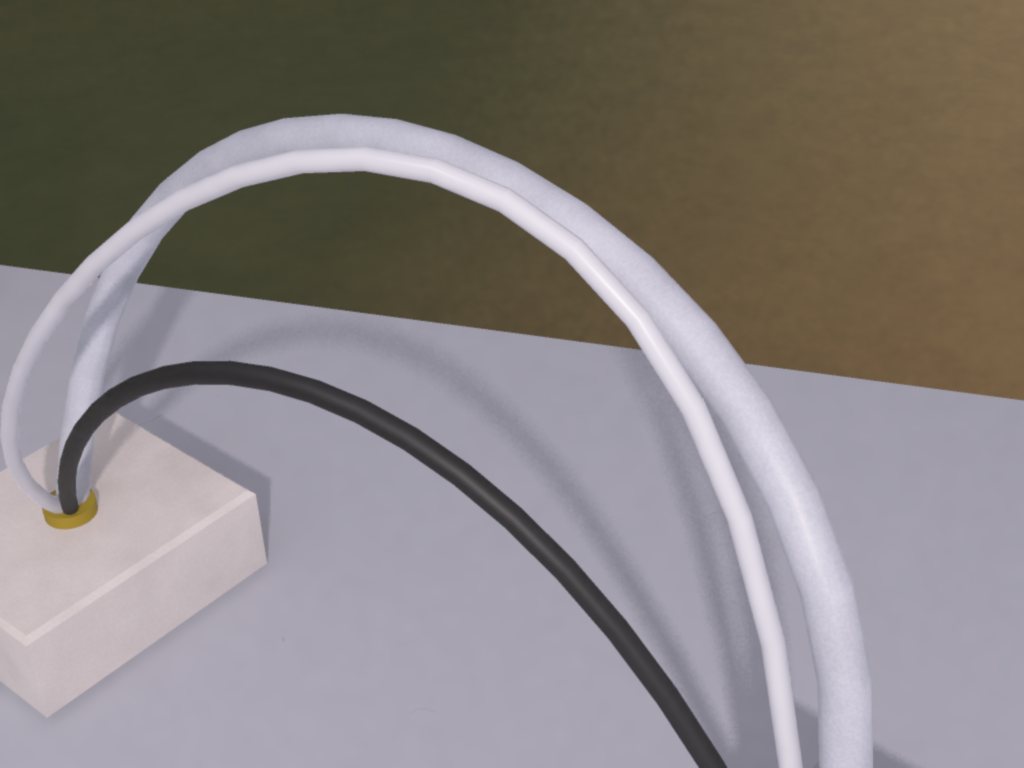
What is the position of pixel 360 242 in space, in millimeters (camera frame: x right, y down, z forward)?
(-228, -213, 2400)

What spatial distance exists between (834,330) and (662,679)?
6.053 ft

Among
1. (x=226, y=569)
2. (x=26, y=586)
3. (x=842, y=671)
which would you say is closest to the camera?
(x=842, y=671)

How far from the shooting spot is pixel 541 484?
63.8 centimetres

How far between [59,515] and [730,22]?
2.636 metres

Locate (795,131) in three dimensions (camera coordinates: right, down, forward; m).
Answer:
(0.472, -0.420, 2.648)

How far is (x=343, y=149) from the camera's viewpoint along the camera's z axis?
0.362 meters

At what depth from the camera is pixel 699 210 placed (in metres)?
2.442

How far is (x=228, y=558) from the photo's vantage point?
0.584 meters

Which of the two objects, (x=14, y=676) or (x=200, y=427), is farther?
(x=200, y=427)

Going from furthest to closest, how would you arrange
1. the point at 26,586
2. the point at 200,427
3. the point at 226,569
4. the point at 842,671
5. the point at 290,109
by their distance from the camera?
the point at 290,109, the point at 200,427, the point at 226,569, the point at 26,586, the point at 842,671

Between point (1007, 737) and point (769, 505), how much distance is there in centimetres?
22.3

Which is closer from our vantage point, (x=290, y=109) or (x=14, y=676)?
(x=14, y=676)

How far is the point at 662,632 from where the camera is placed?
22.34 inches

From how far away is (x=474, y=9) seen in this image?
312.9 cm

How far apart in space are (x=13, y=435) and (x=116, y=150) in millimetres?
2270

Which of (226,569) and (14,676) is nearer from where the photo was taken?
(14,676)

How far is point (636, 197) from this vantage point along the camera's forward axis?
2.483 m

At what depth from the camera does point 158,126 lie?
2751mm

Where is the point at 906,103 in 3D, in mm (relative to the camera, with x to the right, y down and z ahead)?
(674, -479, 2719)

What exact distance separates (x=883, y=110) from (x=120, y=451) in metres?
2.290

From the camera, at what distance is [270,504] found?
0.634 metres

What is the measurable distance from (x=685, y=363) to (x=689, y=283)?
193.2 cm
